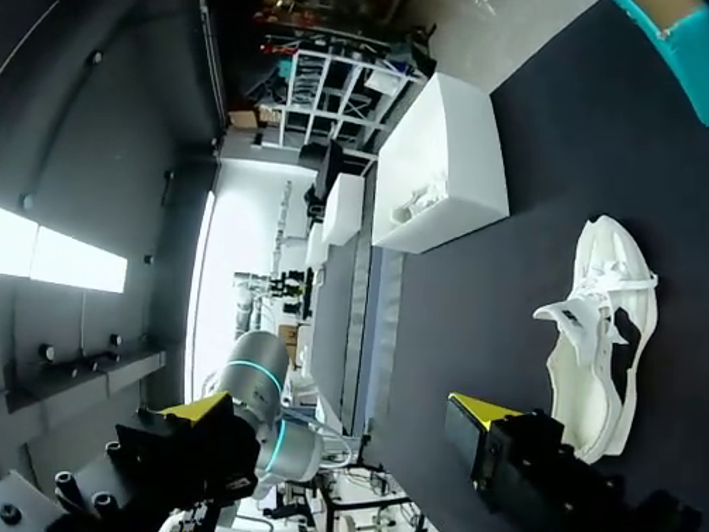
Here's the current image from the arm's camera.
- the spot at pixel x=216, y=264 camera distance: 4.411 m
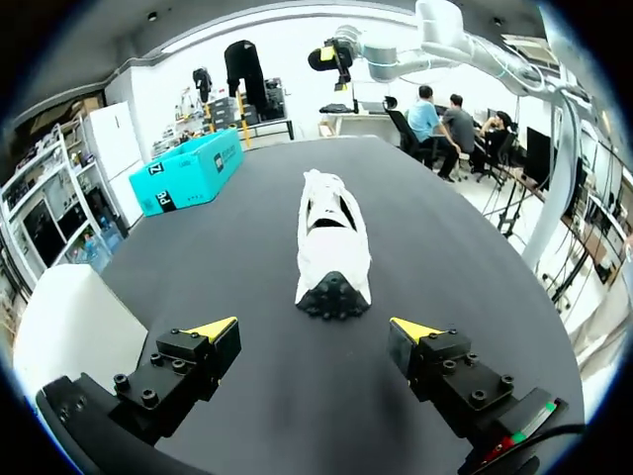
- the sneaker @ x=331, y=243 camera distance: 0.207 m
